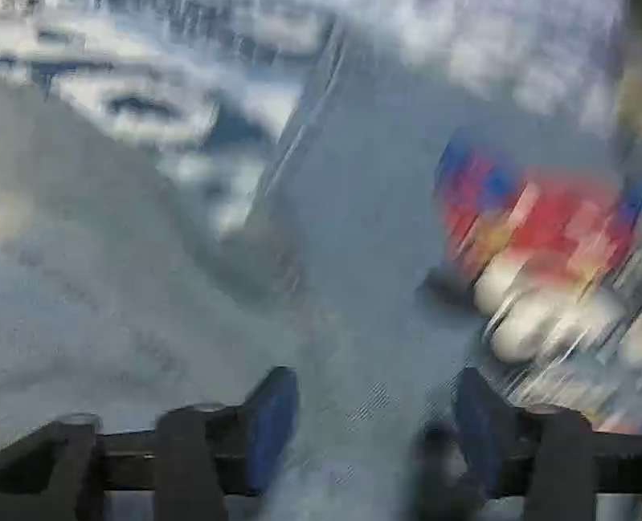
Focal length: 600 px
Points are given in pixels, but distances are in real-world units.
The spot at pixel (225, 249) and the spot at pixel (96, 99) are 4.9 inches apart.
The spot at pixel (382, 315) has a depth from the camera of 8.6 inches.
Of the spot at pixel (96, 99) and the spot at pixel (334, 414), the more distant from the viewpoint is the spot at pixel (96, 99).
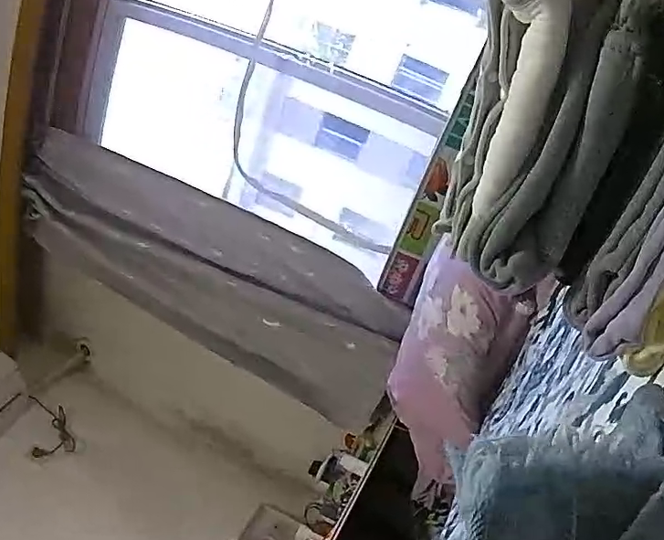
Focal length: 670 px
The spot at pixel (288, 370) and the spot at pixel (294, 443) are 15.2 inches apart.
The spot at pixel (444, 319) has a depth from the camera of 54.9 inches.
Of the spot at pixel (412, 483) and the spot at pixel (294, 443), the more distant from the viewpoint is the spot at pixel (294, 443).
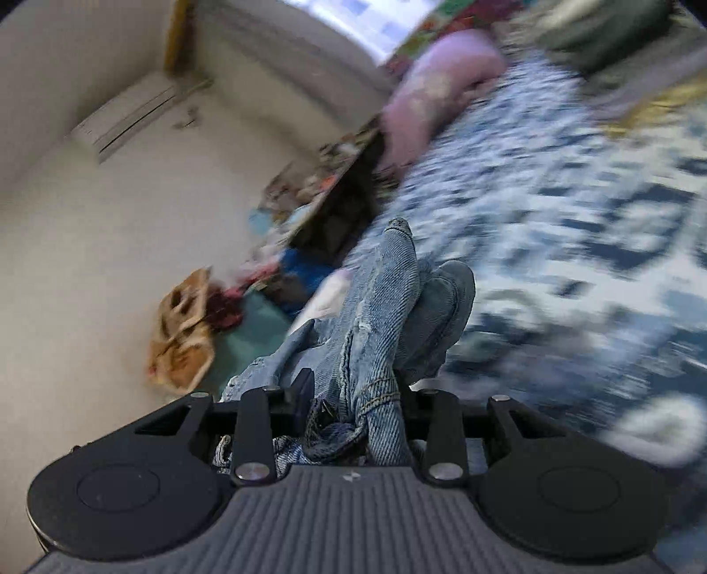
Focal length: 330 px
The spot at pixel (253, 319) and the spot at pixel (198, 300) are 10.4 inches apart.
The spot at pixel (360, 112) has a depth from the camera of 67.7 inches.
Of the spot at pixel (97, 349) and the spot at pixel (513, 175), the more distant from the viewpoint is the spot at pixel (97, 349).
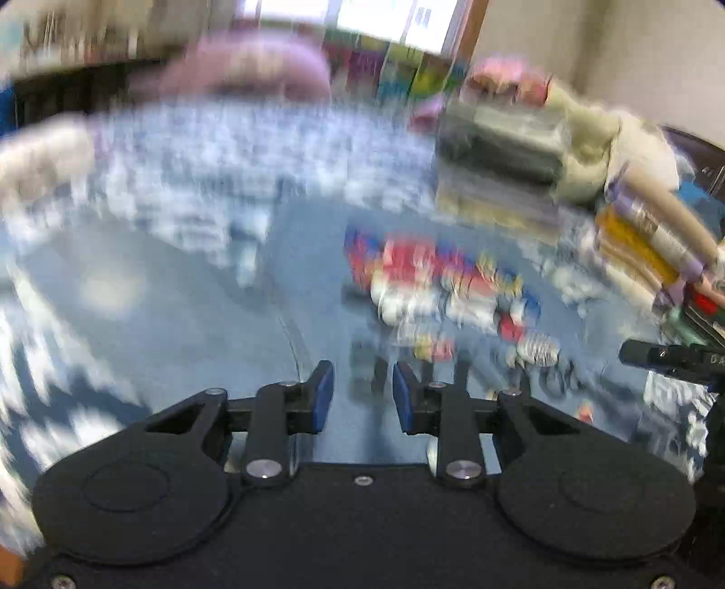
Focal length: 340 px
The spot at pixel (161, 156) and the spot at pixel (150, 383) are 17.4 inches apart.
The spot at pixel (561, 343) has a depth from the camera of 11.2 inches.
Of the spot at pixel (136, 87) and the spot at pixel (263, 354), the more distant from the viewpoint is the spot at pixel (136, 87).
